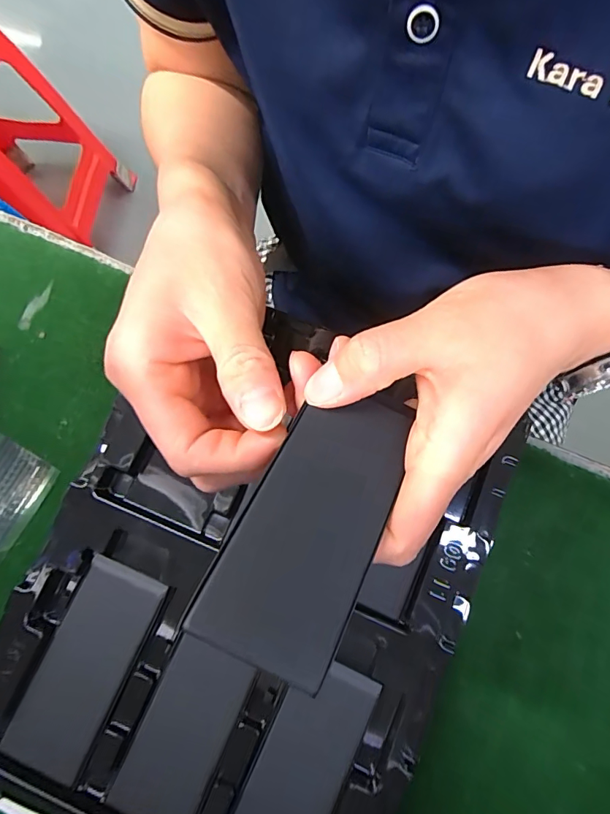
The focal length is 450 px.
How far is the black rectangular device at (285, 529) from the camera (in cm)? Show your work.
Endpoints: (381, 395), (247, 664)
Physical size ≈ 10.0 cm
Size in the image = sqrt((381 - 247)^2 + (664 - 395)^2) = 301 px
Depth = focal length * physical size / size in the image = 450 * 10.0 / 301 = 15.0 cm
